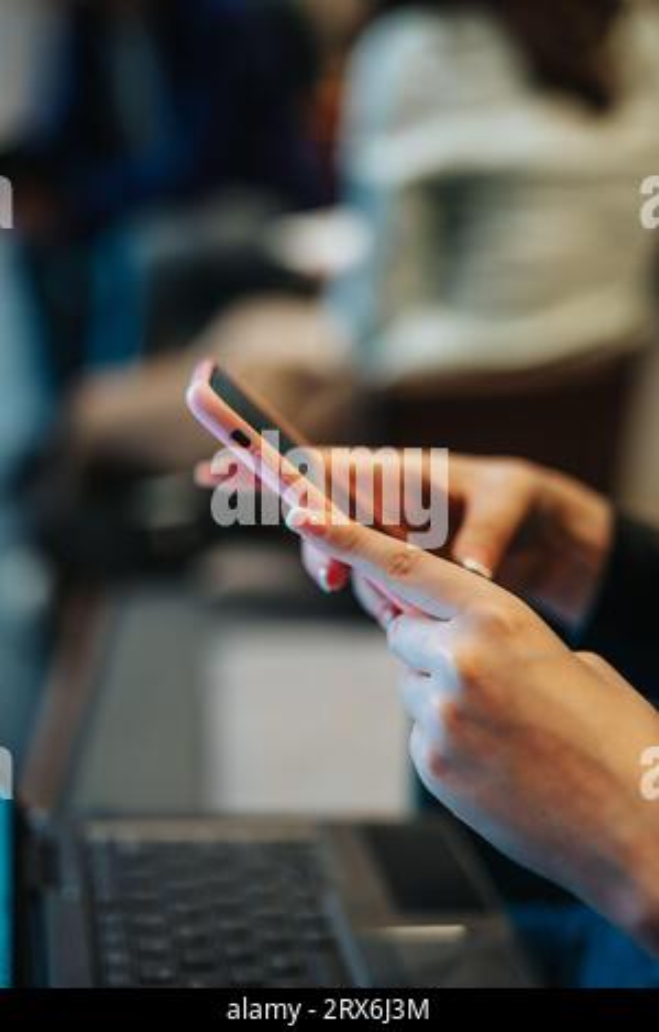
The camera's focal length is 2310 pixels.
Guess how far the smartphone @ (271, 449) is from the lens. About 94.2cm
